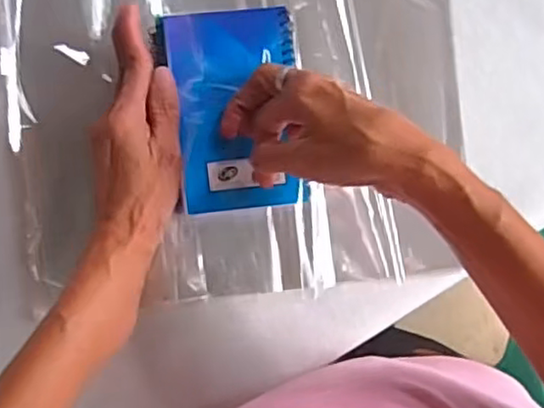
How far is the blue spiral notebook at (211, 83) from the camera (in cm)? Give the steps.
Endpoints: (227, 10), (227, 212)
Actual span ≈ 13.4 cm
Apparent span = 212 − 10 = 202 px
Focal length ≈ 670 px
Distance from the camera = focal length × actual span ÷ apparent span = 670 × 13.4 ÷ 202 = 44.4 cm
